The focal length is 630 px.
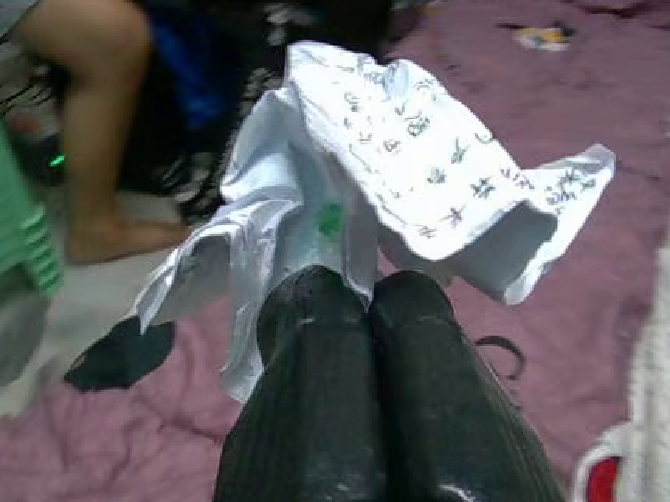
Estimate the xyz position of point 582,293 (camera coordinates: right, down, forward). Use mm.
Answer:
(213, 38, 554)

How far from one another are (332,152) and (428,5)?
1.256 metres

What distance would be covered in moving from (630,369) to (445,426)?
0.496 metres

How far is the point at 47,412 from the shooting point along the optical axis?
43.6 cm

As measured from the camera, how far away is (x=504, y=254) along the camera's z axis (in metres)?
0.107

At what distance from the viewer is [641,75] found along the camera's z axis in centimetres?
98.9

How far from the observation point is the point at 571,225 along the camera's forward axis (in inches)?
4.14

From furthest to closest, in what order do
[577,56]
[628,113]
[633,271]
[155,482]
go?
[577,56] > [628,113] > [633,271] > [155,482]

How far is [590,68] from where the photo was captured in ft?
3.249

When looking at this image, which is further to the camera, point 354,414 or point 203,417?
point 203,417

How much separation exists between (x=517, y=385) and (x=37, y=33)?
2.687 feet

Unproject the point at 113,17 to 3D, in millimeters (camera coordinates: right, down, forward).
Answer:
(-323, -339, 916)

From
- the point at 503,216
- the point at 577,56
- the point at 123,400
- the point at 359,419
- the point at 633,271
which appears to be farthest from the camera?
the point at 577,56

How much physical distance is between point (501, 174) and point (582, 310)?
1.533 ft

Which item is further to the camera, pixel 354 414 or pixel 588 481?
pixel 588 481

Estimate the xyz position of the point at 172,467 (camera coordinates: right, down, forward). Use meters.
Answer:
(-0.096, 0.129, 0.366)

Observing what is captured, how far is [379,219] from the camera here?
3.93 inches

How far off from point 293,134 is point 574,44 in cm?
107.7

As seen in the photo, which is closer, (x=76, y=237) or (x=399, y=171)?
(x=399, y=171)

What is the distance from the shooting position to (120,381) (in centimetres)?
45.3

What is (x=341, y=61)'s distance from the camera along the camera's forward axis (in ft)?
0.411

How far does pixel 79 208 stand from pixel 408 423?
1.117 m

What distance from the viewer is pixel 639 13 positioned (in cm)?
117.0
